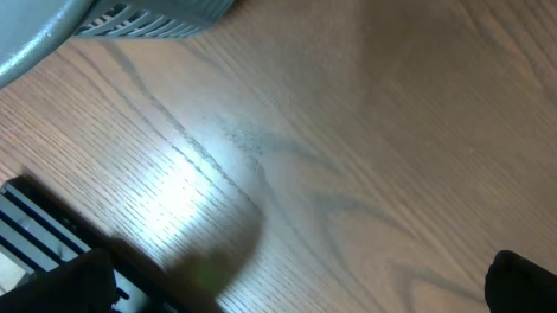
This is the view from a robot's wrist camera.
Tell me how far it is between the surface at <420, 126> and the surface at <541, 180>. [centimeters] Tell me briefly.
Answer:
Approximately 13.2cm.
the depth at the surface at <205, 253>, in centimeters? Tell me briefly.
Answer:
Somewhere near 39.7cm.
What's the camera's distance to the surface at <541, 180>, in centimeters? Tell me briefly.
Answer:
The surface at <541, 180> sits about 36.2cm away.
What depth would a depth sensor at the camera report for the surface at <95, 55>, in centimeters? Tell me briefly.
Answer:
Looks like 37.0cm.
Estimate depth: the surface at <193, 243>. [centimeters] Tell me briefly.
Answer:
39.6cm or so.
